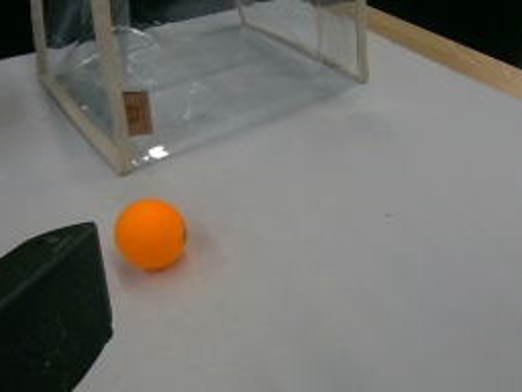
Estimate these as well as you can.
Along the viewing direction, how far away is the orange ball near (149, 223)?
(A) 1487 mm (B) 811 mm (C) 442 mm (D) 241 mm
D
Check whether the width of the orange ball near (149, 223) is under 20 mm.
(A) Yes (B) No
B
